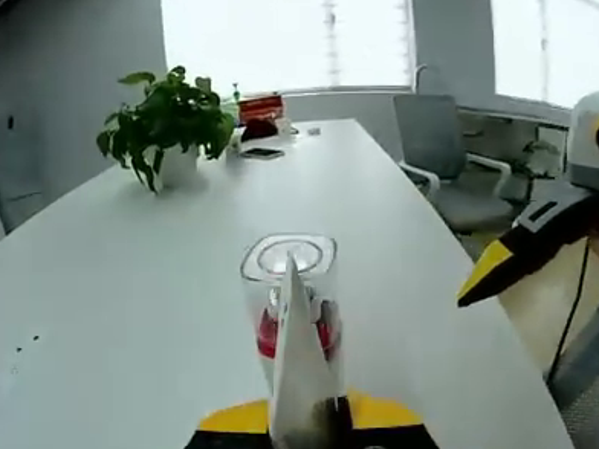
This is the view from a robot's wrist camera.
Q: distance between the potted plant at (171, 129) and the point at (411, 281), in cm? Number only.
64.8
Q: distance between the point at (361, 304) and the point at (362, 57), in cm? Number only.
223.8
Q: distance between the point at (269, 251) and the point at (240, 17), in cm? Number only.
244.5
